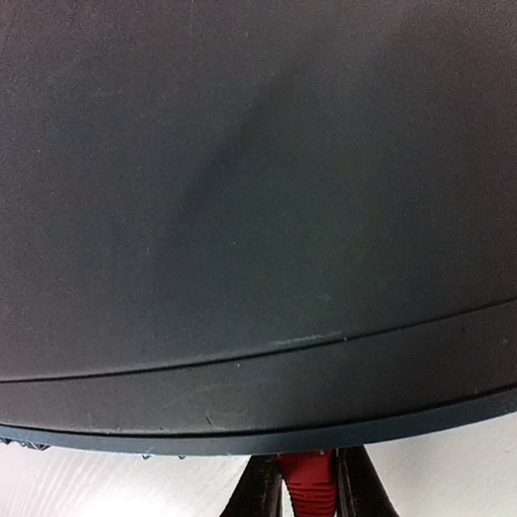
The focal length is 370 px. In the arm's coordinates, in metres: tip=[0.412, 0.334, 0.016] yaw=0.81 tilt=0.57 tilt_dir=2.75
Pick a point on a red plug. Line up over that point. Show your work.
Red plug: pixel (308, 490)
Spot straight below the gripper: (306, 448)
Offset right in the picture ≈ 0.006 m
Offset up in the picture ≈ 0.000 m
Picture right, in the arm's axes = (cos(yaw), sin(yaw)) = (cos(0.81), sin(0.81)) = (0.689, 0.724)
Picture up, in the arm's axes = (-sin(yaw), cos(yaw)) = (-0.724, 0.689)
Move = offset right × picture right + offset up × picture up = 0.006 × (0.689, 0.724) + 0.000 × (-0.724, 0.689) = (0.004, 0.004) m
Goal = tip + move = (0.412, 0.334) + (0.004, 0.004) = (0.416, 0.338) m
Distance to move = √(0.004² + 0.004²) = 0.006 m
Lined up before the move (within 0.02 m)? 0.006 < 0.02, so yes
